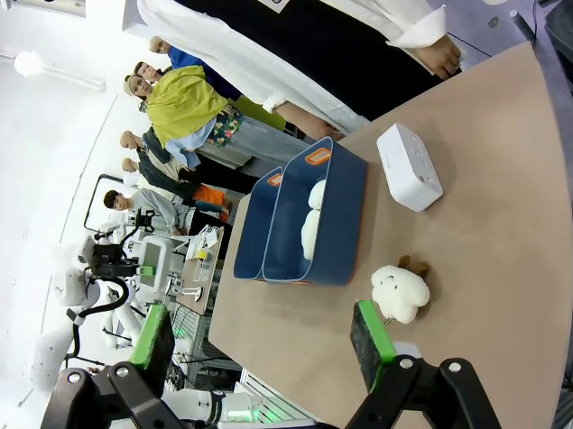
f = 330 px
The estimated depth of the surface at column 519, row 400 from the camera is 23.9 cm.
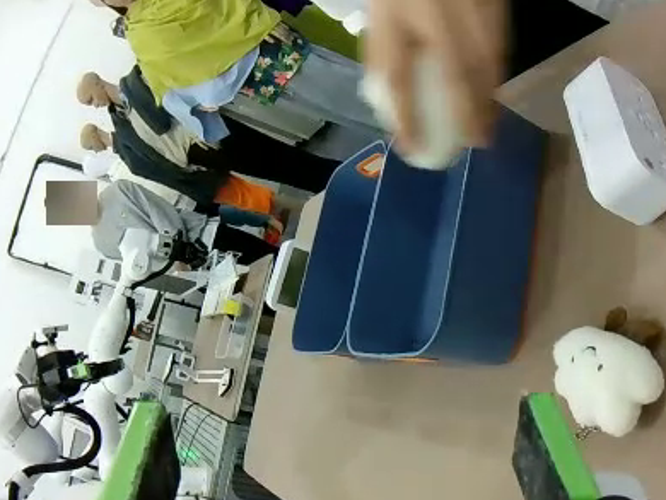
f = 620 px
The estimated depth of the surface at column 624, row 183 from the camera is 40.6 cm.
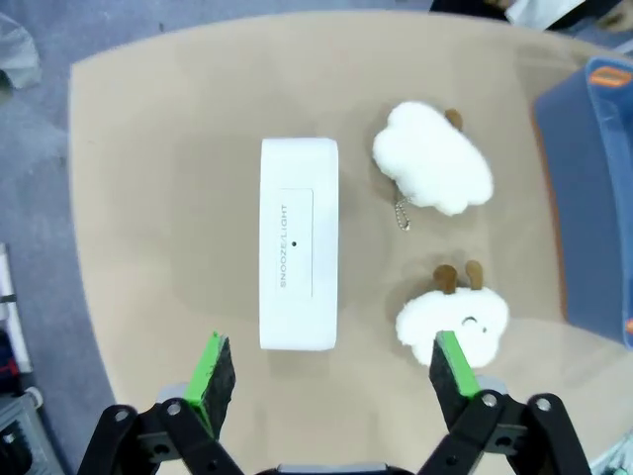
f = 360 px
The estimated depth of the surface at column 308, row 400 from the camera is 27.7 cm.
